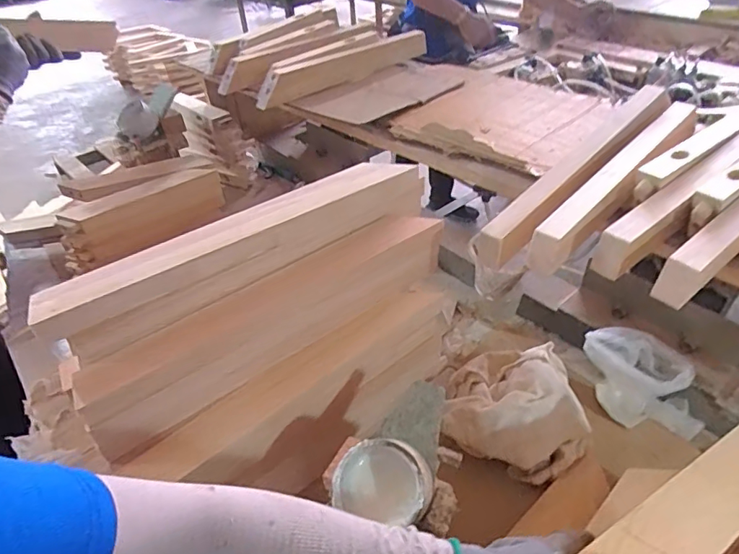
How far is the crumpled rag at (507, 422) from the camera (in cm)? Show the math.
Edges: (441, 426), (591, 427)
True size: about 19.9 cm
Size in pixels = sqrt((591 - 441)^2 + (427 - 426)^2) = 150 px
Focal length: about 490 px
Distance from the camera = focal length * true size / size in pixels = 490 * 19.9 / 150 = 65.0 cm
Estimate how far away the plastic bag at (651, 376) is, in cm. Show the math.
Edges: (585, 334), (704, 428)
True size: about 21.2 cm
Size in pixels = sqrt((704 - 585)^2 + (428 - 334)^2) = 152 px
Distance from the camera = focal length * true size / size in pixels = 490 * 21.2 / 152 = 68.3 cm
